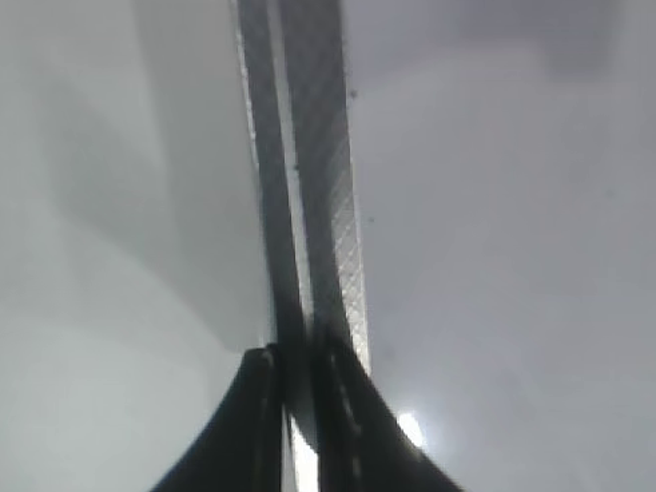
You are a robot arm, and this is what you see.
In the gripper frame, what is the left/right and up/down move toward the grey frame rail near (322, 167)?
3 mm to the right; 44 mm up.
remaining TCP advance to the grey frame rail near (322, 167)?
13 mm.
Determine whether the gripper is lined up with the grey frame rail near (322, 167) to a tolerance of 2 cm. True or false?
False.
